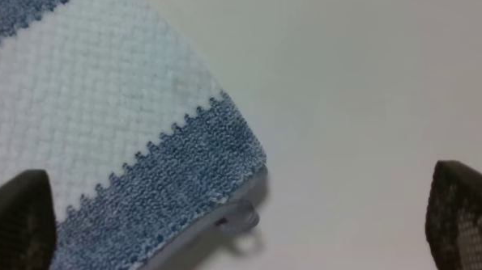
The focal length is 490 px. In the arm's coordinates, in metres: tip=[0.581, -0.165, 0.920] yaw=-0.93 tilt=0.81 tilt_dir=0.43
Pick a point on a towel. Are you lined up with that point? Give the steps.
Towel: pixel (86, 107)
Spot straight below the gripper: (157, 242)
Error right in the picture ≈ -0.040 m
Error up in the picture ≈ 0.067 m
Picture right, in the arm's axes = (cos(yaw), sin(yaw)) = (cos(-0.93), sin(-0.93)) = (0.598, -0.802)
Picture up, in the arm's axes = (-sin(yaw), cos(yaw)) = (0.802, 0.598)
Move = error right · picture right + error up · picture up = -0.040 · (0.598, -0.802) + 0.067 · (0.802, 0.598) = (0.030, 0.072) m
Target = tip + move = (0.581, -0.165) + (0.030, 0.072) = (0.611, -0.093) m
Distance to move = √(0.030² + 0.072²) = 0.078 m
Lined up (within 0.02 m)? 0.078 ≥ 0.02, so no
